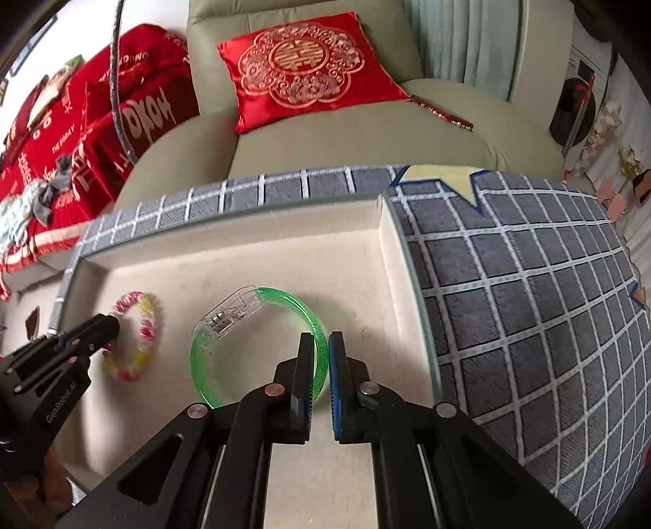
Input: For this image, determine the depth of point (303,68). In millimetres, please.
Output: 429 mm
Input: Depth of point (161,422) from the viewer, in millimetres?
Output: 120 mm
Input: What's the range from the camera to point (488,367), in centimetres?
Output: 12.0 cm
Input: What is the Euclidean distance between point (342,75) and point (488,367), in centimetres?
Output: 61.2 cm
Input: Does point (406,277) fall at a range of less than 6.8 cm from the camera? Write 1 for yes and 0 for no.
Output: 0
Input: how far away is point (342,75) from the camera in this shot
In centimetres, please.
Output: 43.8 cm
